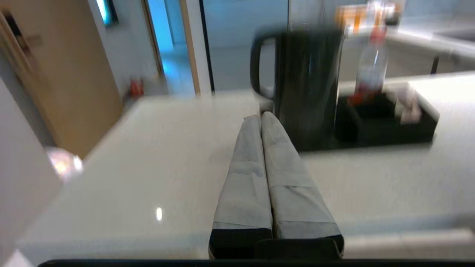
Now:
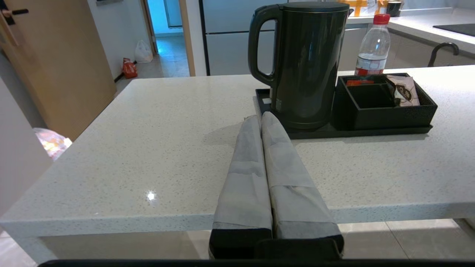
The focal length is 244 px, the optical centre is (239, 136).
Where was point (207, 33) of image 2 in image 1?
[211, 51]
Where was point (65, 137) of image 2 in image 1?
[74, 154]
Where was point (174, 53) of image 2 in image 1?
[180, 71]
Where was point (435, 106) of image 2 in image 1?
[438, 116]
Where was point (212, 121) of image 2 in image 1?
[217, 137]
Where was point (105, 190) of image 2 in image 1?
[115, 208]
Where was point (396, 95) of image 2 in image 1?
[397, 107]
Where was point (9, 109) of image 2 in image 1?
[22, 131]
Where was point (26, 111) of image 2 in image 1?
[38, 132]
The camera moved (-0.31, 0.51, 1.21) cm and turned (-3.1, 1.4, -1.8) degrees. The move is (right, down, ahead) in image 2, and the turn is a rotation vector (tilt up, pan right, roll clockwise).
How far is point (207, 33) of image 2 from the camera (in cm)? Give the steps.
In image 1: (211, 51)
Lens distortion: small
Corrected for the turn = (211, 51) rotated by (3.1, -1.4, 1.8) degrees = (207, 35)
Shift in y = 35 − 33 = 2 px, too small to triangulate
Depth ≈ 196.1 cm
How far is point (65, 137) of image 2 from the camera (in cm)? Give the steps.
In image 1: (74, 154)
Lens distortion: small
Corrected for the turn = (74, 154) rotated by (3.1, -1.4, 1.8) degrees = (65, 136)
Shift in y = 136 − 137 = -1 px, too small to triangulate
Depth ≈ 210.4 cm
